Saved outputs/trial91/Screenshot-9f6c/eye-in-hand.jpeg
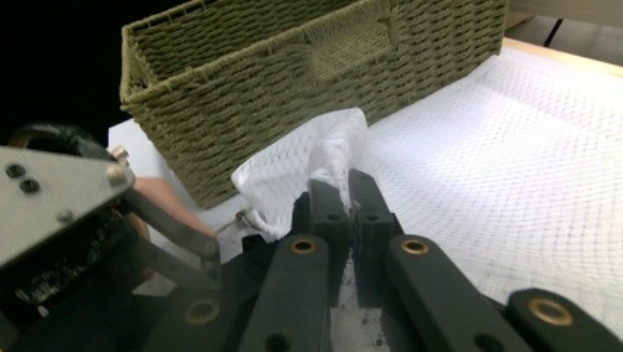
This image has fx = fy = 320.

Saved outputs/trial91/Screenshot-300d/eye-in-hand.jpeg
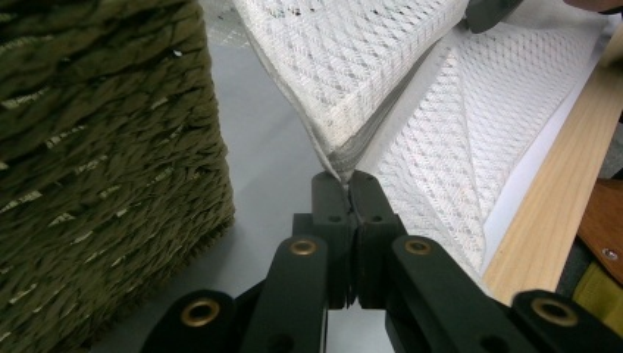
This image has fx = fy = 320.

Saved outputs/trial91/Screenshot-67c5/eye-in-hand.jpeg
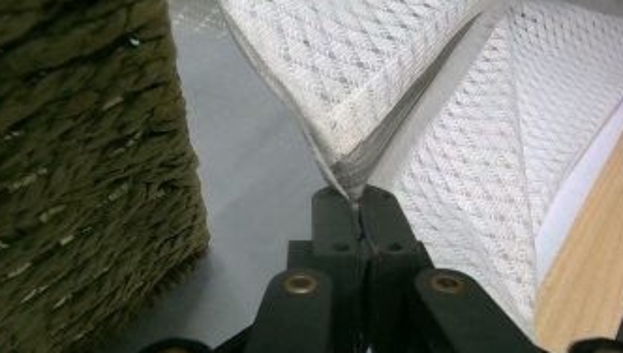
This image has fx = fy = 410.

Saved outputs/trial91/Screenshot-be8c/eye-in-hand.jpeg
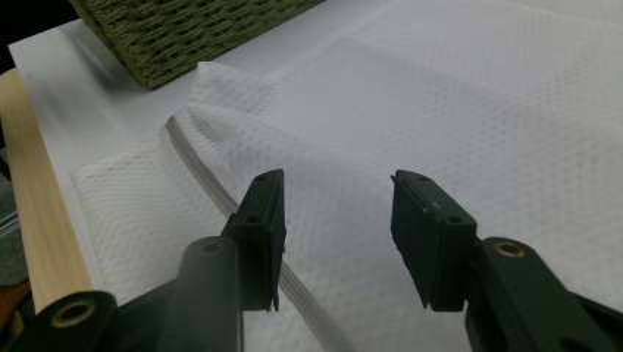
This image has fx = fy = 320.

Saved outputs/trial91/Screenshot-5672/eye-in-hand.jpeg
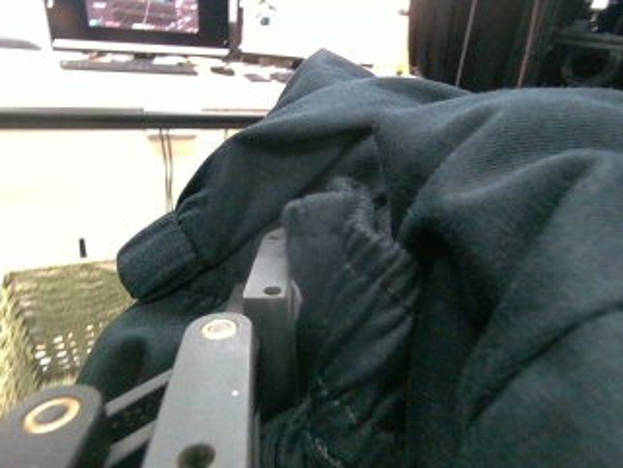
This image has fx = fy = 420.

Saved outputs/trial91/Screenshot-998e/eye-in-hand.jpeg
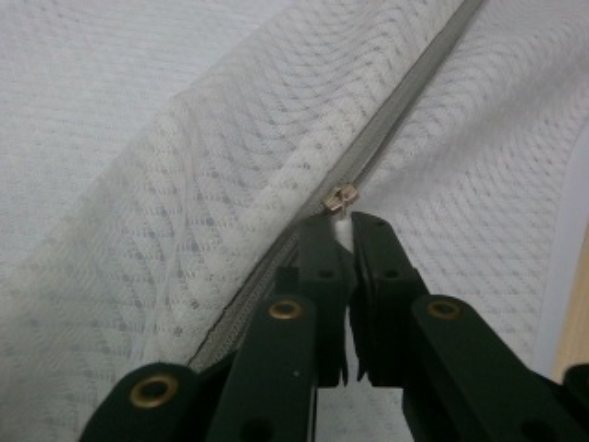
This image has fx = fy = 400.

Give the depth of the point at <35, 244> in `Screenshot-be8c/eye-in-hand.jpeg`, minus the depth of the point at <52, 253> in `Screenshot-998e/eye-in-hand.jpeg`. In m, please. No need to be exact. 0.13 m
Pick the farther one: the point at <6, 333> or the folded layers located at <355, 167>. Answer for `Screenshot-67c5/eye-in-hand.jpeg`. the folded layers located at <355, 167>
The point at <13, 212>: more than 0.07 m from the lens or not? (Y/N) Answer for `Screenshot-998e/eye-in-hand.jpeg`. Y
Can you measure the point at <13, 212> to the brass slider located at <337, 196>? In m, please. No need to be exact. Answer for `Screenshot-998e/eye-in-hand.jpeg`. 0.11 m
